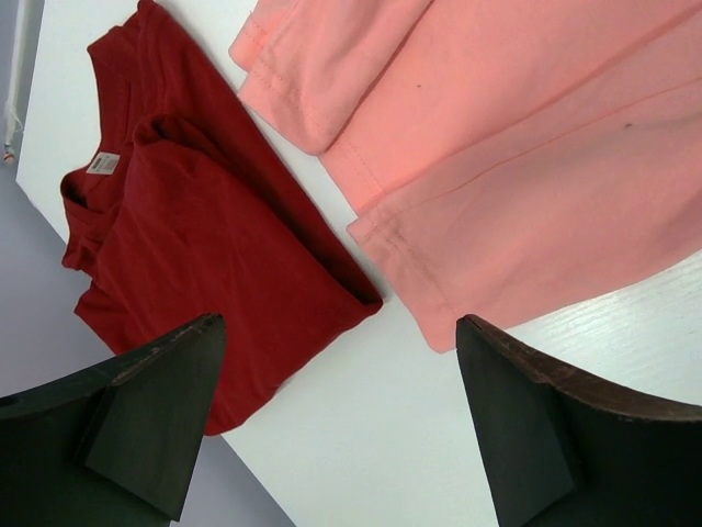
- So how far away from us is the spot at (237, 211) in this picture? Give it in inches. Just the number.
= 10.8
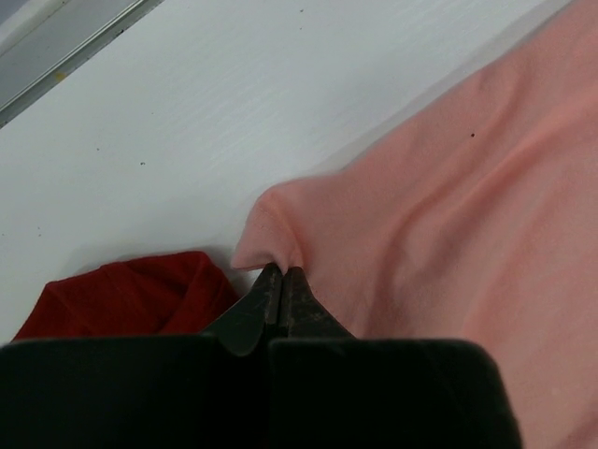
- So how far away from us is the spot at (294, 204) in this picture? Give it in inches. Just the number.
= 5.7
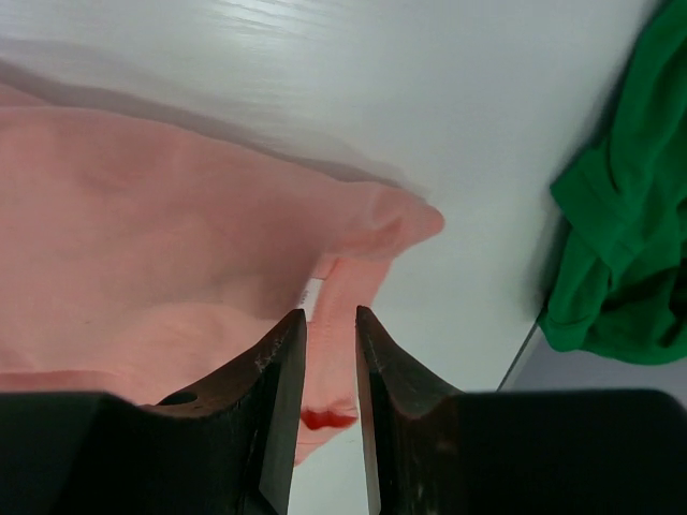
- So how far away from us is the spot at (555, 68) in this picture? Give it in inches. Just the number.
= 6.9
